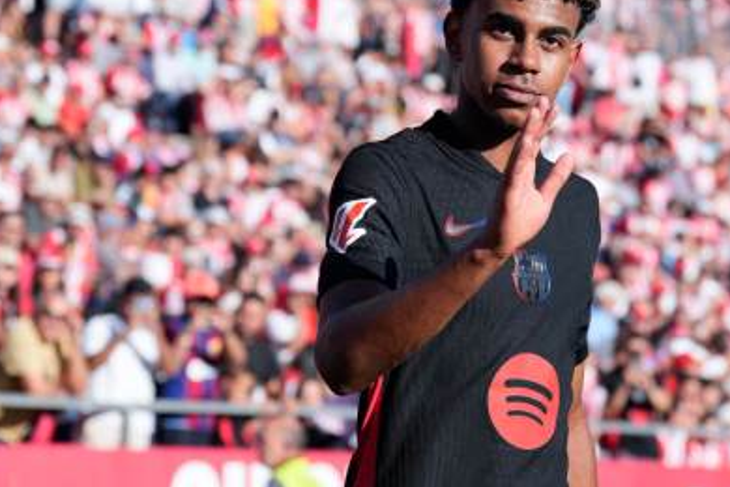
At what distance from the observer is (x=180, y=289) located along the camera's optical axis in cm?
2241

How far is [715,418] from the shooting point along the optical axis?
83.0 ft

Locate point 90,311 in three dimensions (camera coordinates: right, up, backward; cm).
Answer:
(-140, -35, -2089)

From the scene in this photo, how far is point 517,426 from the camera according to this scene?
6111 millimetres

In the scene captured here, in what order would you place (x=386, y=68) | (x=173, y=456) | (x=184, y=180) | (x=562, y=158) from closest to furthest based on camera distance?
(x=562, y=158) → (x=173, y=456) → (x=184, y=180) → (x=386, y=68)

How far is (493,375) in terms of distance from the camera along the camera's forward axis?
19.8ft

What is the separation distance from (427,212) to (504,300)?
0.61 ft

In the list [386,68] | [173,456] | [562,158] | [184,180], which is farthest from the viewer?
[386,68]

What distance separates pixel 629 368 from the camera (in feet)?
80.0

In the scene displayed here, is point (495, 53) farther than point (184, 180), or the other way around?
point (184, 180)

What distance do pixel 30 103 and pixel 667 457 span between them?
4403 millimetres

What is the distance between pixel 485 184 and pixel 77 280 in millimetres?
15375

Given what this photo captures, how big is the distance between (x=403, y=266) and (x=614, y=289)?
20944 mm

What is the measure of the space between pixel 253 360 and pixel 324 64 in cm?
961

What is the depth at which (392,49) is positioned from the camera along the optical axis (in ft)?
106

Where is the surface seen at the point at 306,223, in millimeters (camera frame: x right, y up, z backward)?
(-362, 121, -25134)

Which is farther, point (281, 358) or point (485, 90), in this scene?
point (281, 358)

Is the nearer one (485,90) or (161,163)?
(485,90)

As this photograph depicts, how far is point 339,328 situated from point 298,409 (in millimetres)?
14275

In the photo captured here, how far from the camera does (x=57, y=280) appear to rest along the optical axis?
1958 cm

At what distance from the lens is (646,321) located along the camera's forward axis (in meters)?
26.6

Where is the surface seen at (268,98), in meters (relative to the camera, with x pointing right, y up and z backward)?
(-0.66, 0.99, -27.99)

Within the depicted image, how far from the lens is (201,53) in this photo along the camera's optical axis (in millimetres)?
28365
